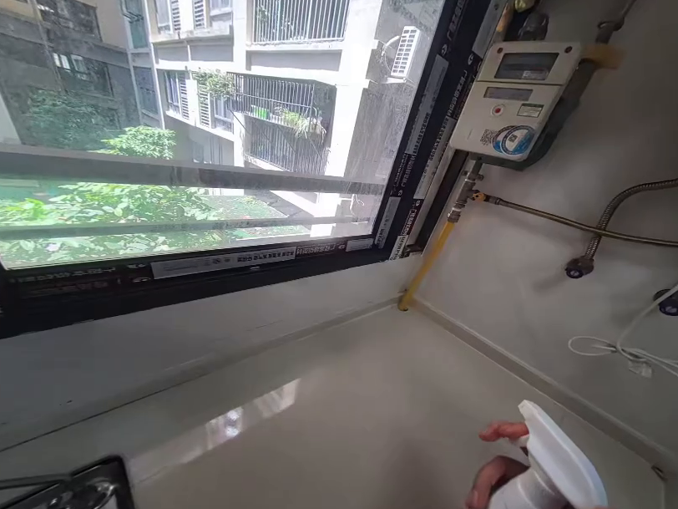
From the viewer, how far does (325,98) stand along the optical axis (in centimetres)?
441.5

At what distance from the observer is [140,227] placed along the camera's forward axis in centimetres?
597.2

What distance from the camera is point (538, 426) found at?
0.190 m

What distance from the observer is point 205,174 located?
1.454 ft

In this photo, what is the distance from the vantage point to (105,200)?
216.80 inches

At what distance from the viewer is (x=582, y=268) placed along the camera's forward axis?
450mm

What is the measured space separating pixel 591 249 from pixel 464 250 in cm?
30.1

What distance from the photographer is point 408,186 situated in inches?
24.66

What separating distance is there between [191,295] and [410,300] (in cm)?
58.6

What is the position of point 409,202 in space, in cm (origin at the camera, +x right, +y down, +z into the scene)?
(17.1, -16.6, 63.8)

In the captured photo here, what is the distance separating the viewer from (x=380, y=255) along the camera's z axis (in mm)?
715

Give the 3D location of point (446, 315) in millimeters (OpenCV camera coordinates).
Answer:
(315, 239, 753)

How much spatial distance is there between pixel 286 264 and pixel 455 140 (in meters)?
0.462

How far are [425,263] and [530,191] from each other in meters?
0.385

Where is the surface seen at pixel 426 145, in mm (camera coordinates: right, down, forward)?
(187, -309, 564)

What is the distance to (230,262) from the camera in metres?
0.548
